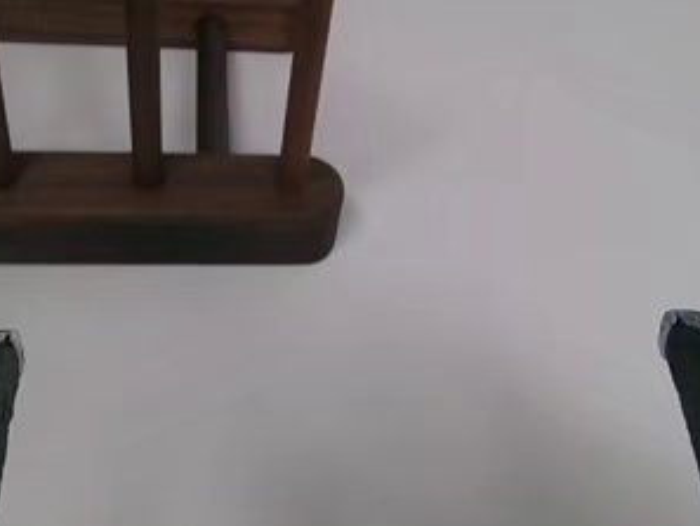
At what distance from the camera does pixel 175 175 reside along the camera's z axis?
0.23 meters

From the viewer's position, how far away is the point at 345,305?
0.23 metres

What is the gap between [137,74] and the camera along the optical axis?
7.94 inches

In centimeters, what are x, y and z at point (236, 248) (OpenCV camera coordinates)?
(-2.8, -0.3, 22.8)

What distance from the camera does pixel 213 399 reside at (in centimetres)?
20.8

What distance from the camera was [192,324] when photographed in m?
0.22

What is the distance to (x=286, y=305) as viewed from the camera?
229mm

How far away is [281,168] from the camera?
22.5 cm

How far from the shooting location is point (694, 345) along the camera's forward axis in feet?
0.32

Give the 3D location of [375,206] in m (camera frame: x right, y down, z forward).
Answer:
(0.007, -0.015, 0.260)

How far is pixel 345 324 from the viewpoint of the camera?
228 mm
